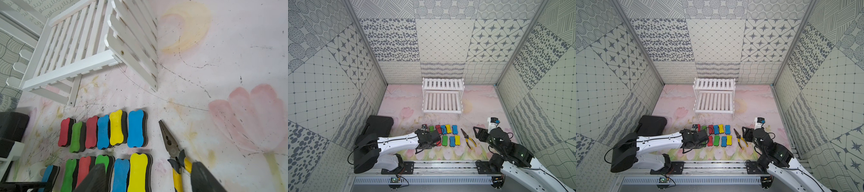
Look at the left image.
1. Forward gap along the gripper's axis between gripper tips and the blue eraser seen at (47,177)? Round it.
15 cm
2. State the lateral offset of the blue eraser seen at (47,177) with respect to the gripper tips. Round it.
left by 24 cm
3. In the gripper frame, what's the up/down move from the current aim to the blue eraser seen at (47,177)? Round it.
down by 24 cm
